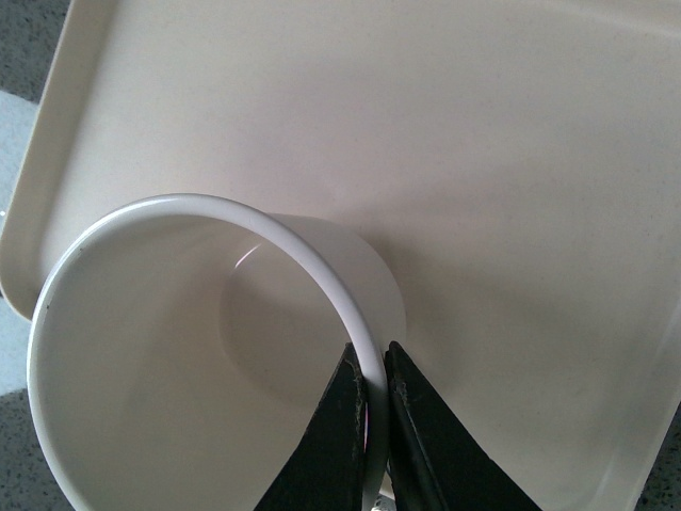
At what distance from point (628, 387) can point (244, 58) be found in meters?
0.218

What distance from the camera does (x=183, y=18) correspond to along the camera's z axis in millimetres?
206

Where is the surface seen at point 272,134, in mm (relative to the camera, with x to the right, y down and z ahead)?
(-31, -55, 196)

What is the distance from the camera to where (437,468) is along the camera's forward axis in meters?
0.062

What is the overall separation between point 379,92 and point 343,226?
2.41 inches

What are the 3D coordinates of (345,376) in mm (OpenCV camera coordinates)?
(1, 24, 86)

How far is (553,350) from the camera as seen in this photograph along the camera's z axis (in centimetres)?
17.1

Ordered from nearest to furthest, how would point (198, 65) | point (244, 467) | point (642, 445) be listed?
1. point (244, 467)
2. point (642, 445)
3. point (198, 65)

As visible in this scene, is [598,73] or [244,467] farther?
[598,73]

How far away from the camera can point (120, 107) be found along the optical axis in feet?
0.691

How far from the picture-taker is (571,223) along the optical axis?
17.1 centimetres

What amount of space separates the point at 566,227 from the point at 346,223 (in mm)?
91

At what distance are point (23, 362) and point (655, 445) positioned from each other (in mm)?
293

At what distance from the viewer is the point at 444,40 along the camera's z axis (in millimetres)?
183

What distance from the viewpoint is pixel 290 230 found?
0.085 metres

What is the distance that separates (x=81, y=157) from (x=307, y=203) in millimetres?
121

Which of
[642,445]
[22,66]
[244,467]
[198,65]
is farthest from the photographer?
[22,66]

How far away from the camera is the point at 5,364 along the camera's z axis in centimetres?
22.1

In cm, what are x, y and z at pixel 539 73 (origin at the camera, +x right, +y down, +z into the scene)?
(8.3, -7.6, 17.5)

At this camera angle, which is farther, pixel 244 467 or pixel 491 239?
pixel 491 239

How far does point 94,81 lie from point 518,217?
0.703 ft

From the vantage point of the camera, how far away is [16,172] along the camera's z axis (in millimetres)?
224

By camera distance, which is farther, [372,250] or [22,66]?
[22,66]
